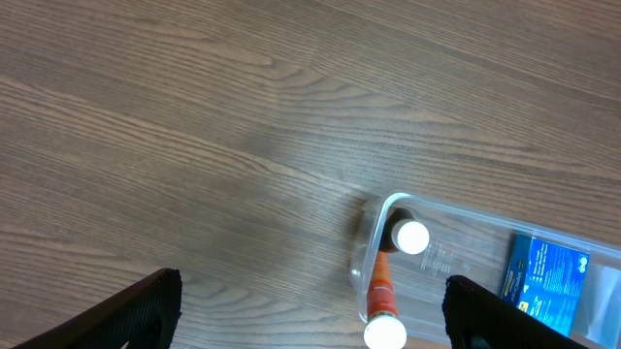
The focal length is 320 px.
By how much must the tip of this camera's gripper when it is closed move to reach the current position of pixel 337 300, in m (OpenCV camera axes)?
(0.032, 0.121, 0.296)

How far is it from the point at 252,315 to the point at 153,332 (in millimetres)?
326

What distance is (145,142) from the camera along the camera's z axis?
1.233 ft

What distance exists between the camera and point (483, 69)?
0.418m

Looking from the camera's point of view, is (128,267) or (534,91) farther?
(534,91)

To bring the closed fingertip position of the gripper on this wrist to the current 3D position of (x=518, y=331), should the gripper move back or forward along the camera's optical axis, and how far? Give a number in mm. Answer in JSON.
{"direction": "back", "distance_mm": 33}

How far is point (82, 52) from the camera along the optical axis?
1.224 ft

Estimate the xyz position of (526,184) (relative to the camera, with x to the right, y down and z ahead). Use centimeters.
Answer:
(28.7, 1.2, 41.8)

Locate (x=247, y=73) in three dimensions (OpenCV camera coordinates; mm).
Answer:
(-79, -127, 390)

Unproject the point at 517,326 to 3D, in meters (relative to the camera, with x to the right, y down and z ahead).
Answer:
(0.042, 0.031, 0.063)

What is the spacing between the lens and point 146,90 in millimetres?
378

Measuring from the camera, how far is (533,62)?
16.71 inches

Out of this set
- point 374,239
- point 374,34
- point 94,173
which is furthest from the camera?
point 374,34

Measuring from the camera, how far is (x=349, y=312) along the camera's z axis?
392 millimetres

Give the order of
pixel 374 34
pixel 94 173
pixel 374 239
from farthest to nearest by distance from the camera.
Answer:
pixel 374 34
pixel 94 173
pixel 374 239

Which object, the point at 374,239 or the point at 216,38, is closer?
the point at 374,239

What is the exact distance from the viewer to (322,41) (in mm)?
400

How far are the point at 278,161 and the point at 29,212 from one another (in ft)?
0.967

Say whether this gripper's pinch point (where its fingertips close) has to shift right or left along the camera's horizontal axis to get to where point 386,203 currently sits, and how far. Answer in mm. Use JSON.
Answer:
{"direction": "right", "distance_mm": 73}

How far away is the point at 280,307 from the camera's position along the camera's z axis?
15.13 inches

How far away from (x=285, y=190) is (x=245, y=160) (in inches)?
2.40

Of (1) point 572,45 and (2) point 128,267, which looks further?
(1) point 572,45

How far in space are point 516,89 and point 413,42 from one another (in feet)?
0.508

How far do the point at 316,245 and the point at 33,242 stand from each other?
0.330m

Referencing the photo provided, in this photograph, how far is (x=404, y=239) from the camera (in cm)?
28.3

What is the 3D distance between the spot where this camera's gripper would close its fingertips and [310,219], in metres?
0.296

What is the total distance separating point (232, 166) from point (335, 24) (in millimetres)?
222
